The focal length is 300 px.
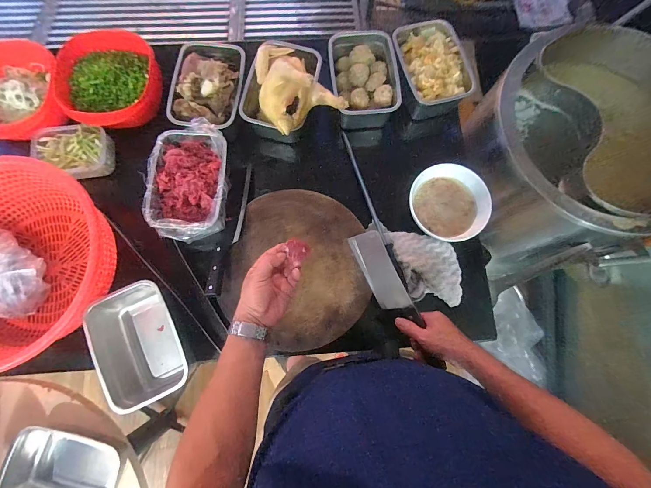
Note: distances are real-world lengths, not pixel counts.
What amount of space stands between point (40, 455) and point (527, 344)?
1.363 metres

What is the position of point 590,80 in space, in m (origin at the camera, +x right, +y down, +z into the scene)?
(0.663, -0.408, 0.752)

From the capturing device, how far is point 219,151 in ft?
2.048

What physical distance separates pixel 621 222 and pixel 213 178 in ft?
2.693

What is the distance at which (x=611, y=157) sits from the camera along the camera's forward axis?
0.794 metres

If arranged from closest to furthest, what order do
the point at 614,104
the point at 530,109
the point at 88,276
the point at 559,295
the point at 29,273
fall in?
the point at 88,276 → the point at 29,273 → the point at 530,109 → the point at 614,104 → the point at 559,295

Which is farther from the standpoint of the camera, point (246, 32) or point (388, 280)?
point (246, 32)

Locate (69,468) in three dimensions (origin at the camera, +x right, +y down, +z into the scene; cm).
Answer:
(-46.5, 40.8, 54.7)

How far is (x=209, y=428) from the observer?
1.150 ft

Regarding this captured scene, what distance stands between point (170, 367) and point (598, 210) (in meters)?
0.943

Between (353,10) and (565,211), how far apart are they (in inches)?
60.64

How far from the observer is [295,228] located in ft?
2.092

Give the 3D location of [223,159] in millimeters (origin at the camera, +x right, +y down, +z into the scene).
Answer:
(-211, -176, 623)

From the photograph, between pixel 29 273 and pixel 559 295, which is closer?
pixel 29 273

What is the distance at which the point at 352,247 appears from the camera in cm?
63.7

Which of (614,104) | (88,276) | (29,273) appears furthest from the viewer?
(614,104)

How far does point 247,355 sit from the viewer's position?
1.393ft

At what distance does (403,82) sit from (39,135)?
793mm

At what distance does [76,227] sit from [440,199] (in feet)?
2.643

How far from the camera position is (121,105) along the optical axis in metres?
0.678

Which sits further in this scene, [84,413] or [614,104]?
[614,104]

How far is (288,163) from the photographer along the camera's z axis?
754mm

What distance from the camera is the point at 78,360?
61.8 centimetres
